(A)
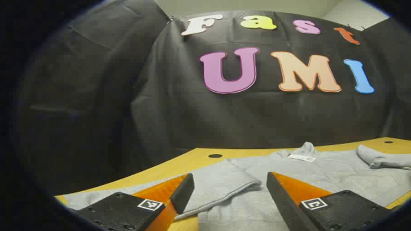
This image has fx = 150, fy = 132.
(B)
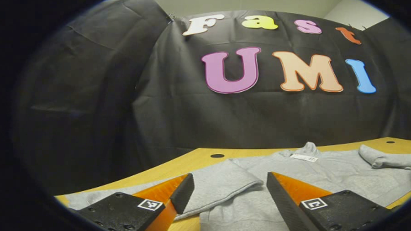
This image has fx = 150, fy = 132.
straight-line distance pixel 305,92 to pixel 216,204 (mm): 664
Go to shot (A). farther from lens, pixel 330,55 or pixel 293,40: pixel 293,40
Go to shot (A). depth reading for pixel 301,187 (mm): 83
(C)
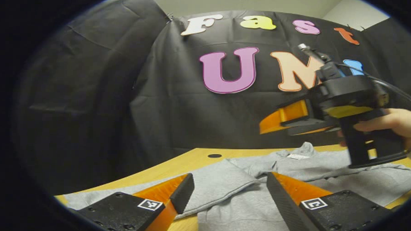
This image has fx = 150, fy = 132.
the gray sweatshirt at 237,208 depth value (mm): 179
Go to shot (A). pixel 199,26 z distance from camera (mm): 795
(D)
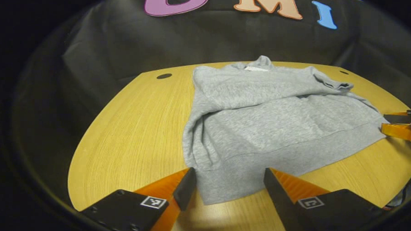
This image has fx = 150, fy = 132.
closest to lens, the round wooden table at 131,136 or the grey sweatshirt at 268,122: grey sweatshirt
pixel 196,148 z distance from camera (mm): 169
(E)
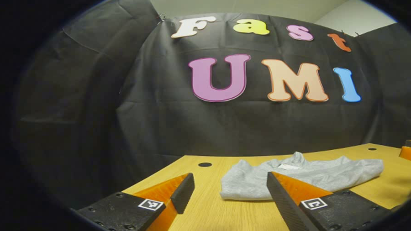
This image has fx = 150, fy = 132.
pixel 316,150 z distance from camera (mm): 538
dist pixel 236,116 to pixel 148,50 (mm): 710
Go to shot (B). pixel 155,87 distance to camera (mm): 797
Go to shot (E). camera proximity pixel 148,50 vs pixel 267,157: pixel 267,157
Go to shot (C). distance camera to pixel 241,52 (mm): 708
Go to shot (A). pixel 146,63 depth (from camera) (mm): 811
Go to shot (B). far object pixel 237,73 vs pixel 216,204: pixel 237,73
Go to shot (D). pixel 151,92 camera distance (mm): 363
